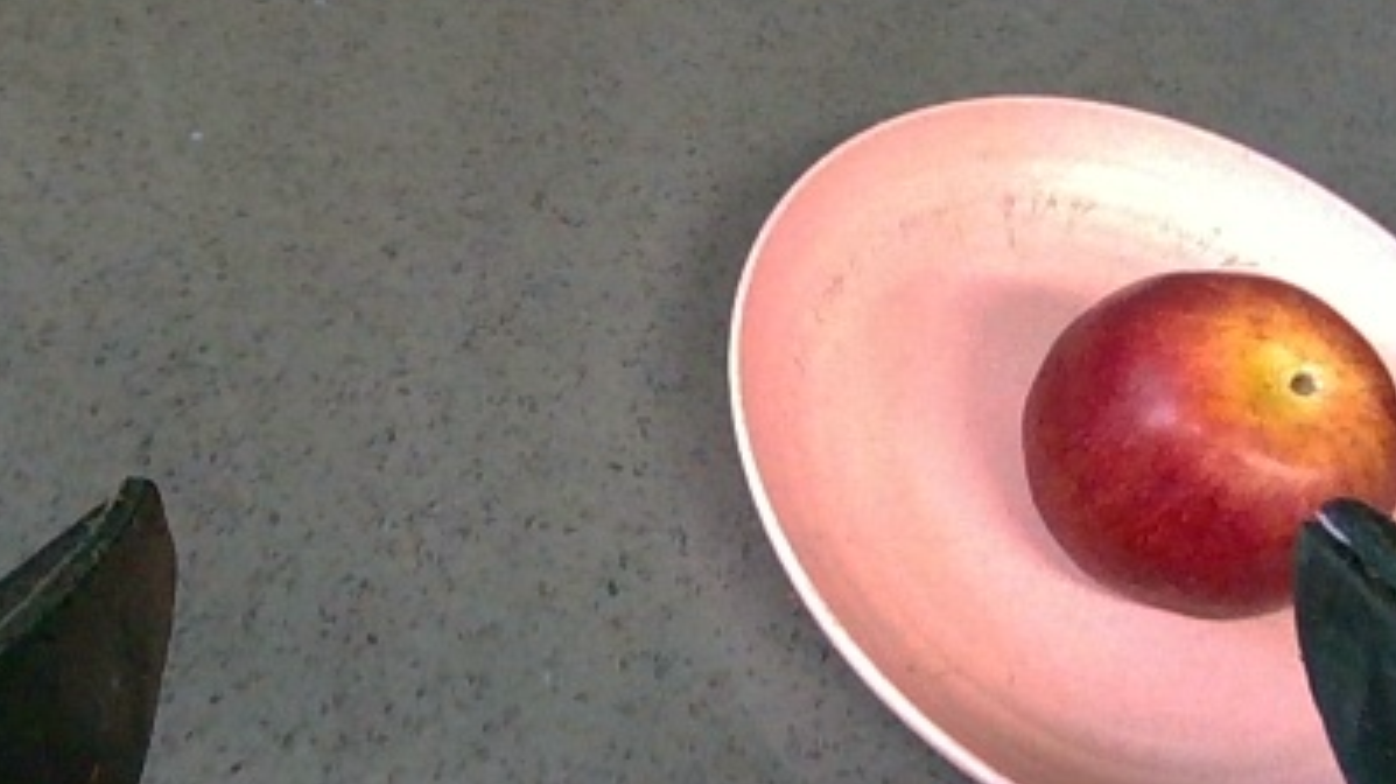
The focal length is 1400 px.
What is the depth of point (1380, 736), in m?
0.090
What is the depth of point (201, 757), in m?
0.288
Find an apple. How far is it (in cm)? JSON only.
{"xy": [1212, 400], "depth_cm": 29.9}
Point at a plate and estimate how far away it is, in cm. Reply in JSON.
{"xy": [918, 271], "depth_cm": 39.8}
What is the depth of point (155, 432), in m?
0.337
